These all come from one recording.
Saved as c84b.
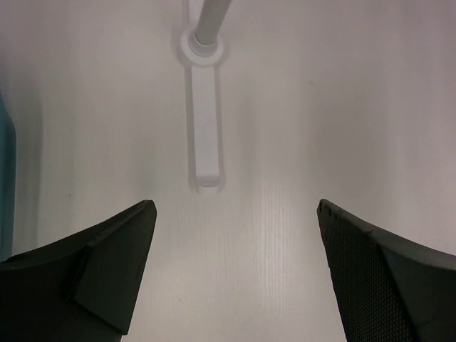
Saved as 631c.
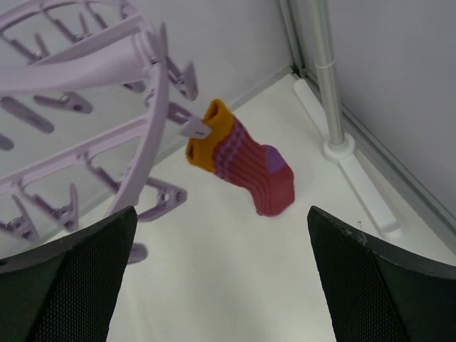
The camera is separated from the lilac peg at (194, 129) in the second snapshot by 23 cm.
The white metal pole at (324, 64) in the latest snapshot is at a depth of 32 cm.
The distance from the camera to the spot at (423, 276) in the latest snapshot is 6 cm.
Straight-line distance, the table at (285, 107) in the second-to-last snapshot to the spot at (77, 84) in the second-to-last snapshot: 27 cm.
